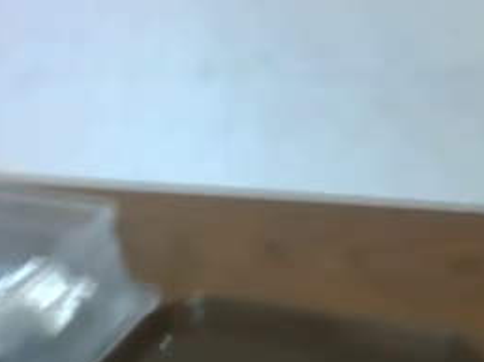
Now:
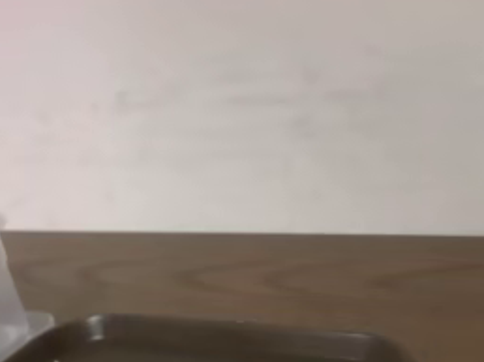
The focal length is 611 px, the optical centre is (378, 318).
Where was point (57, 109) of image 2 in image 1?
[144, 77]
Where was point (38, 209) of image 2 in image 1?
[127, 169]
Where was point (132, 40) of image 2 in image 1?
[217, 12]
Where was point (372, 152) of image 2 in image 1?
[453, 131]
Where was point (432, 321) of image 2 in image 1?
out of view
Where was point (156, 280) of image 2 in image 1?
[244, 253]
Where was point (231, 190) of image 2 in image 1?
[312, 160]
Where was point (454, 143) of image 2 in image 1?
out of view
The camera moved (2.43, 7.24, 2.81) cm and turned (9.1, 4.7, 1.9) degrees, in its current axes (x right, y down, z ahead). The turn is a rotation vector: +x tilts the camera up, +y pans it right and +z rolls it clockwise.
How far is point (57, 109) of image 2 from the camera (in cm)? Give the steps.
Same point in image 1: (144, 77)
Lens distortion: small
Without the rotation = (144, 77) rotated by (-9.1, -4.7, -1.9) degrees = (91, 185)
Disparity in y = 185 − 109 = 76 px
Pixels from centre = 185 − 318 = -133 px
Depth = (focal length × move down − pixels from centre × move ahead) / disparity = (611 × 7.24 − (-133) × 2.81) / 76 = (4423.64 − (-373.73)) / 76 = 4797.37 / 76 = 63.1 cm
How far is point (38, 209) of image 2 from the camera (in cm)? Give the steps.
Same point in image 1: (127, 169)
Lens distortion: small
Without the rotation = (127, 169) rotated by (-9.1, -4.7, -1.9) degrees = (70, 274)
Disparity in y = 274 − 209 = 65 px
Pixels from centre = 274 − 318 = -44 px
Depth = (focal length × move down − pixels from centre × move ahead) / disparity = (611 × 7.24 − (-44) × 2.81) / 65 = (4423.64 − (-123.64)) / 65 = 4547.28 / 65 = 70.0 cm
